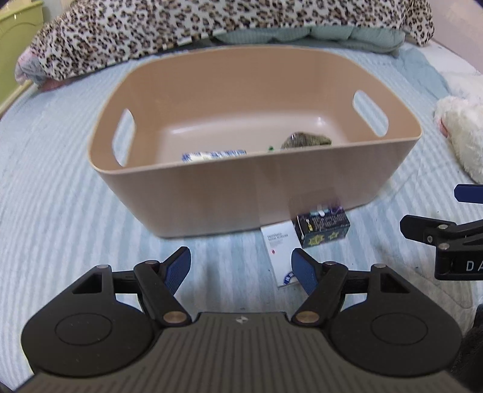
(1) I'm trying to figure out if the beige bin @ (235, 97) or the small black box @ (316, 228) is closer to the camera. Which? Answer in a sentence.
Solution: Checking the beige bin @ (235, 97) against the small black box @ (316, 228), the one with less depth is the small black box.
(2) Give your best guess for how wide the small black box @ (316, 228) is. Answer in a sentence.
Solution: The true width of the small black box @ (316, 228) is 3.1 cm.
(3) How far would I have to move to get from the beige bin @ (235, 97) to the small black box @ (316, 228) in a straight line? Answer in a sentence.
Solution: The straight-line distance between the beige bin @ (235, 97) and the small black box @ (316, 228) is 20.9 cm.
